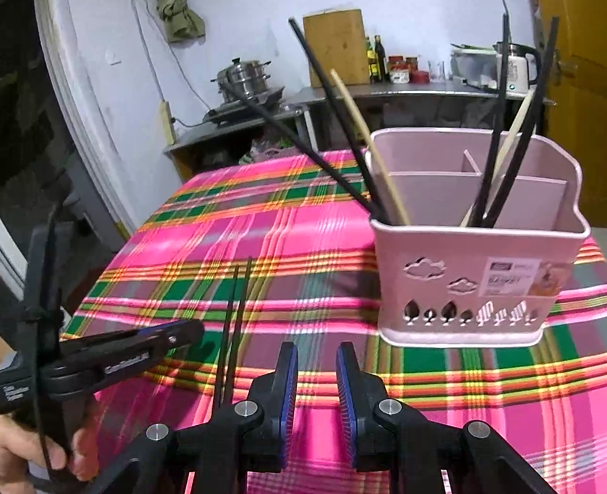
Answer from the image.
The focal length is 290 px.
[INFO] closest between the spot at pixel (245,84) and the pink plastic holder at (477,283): the pink plastic holder at (477,283)
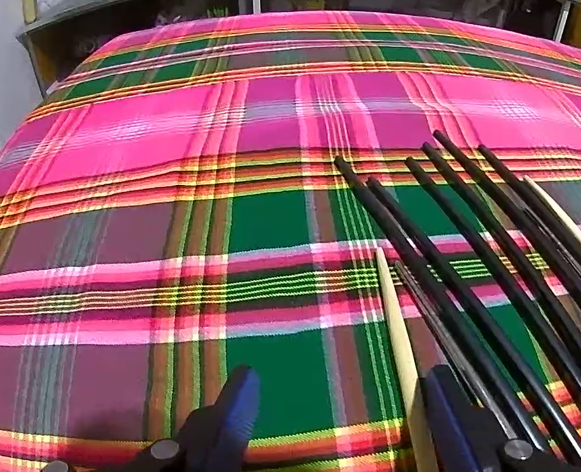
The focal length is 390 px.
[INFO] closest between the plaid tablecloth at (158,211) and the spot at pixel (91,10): the plaid tablecloth at (158,211)
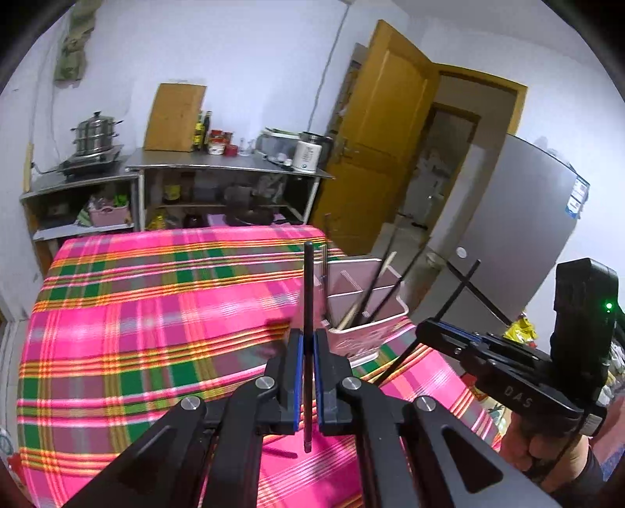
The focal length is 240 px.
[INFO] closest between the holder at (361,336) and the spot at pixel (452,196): the holder at (361,336)
